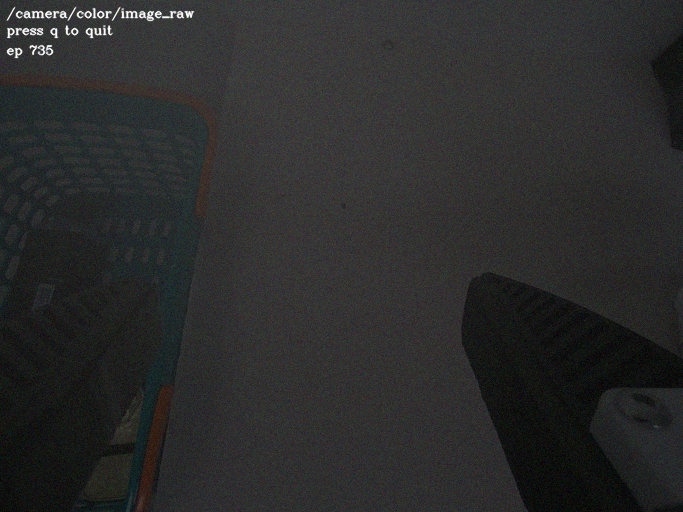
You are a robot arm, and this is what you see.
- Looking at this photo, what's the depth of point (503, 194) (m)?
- I'd say 0.414 m.
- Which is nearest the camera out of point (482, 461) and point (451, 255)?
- The nearer one is point (482, 461).
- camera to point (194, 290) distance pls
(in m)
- 0.358 m from the camera.
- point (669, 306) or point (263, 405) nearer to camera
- I'd say point (263, 405).
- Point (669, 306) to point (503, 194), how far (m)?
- roughly 0.184 m
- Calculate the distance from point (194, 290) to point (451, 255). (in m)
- Roughly 0.233 m.
